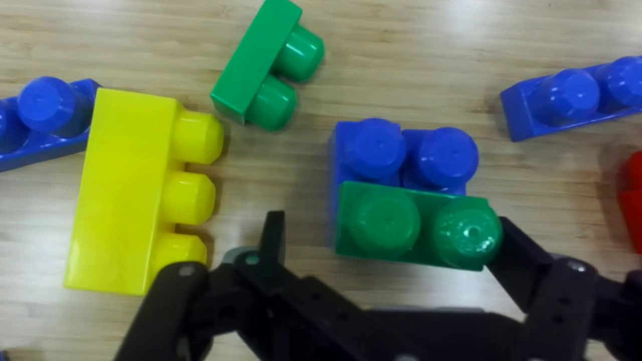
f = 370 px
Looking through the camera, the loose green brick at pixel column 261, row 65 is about 18.0 cm away.
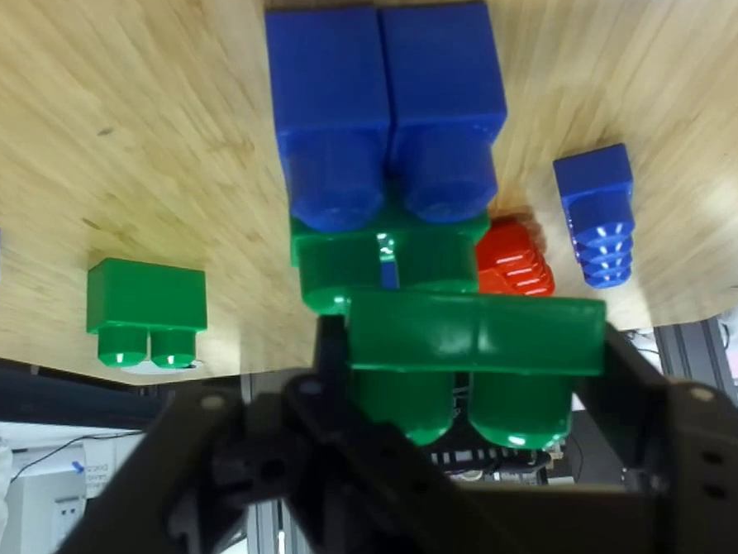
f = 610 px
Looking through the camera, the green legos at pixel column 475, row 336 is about 14.1 cm away.
